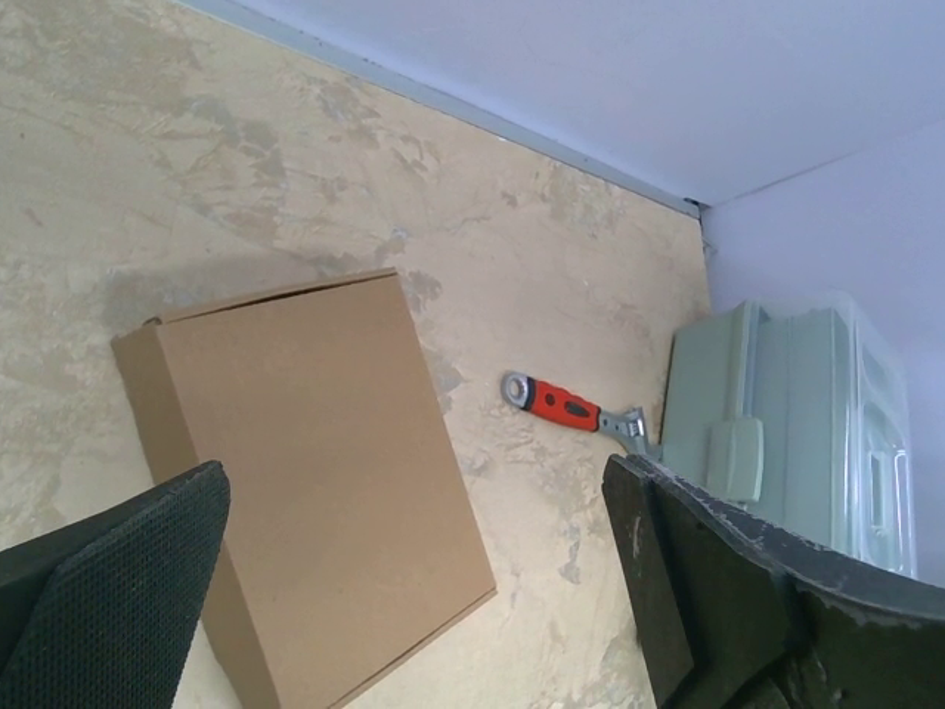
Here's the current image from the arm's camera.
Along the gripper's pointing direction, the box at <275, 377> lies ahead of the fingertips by 178 mm.
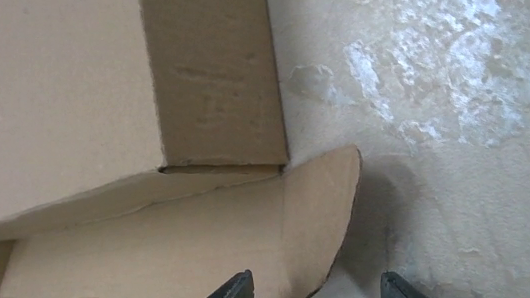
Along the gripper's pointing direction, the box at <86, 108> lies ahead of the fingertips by 43 mm.
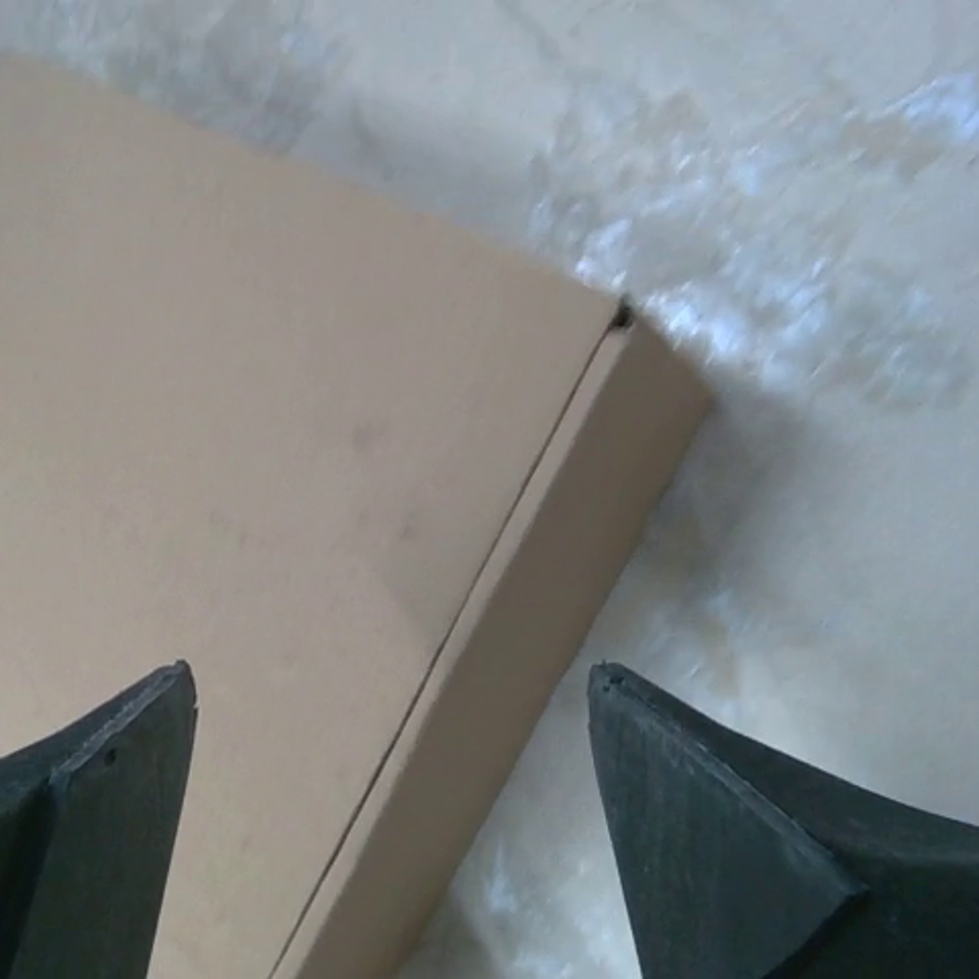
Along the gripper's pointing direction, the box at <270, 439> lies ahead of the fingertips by 74 mm.
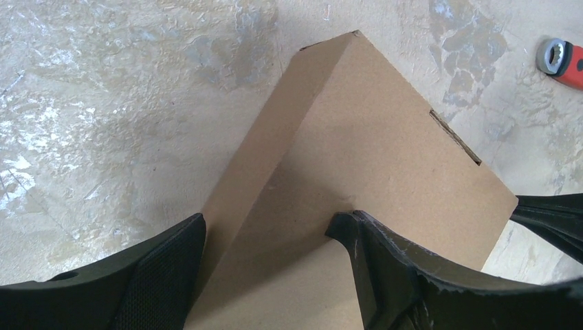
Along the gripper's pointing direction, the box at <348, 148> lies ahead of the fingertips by 20 mm.
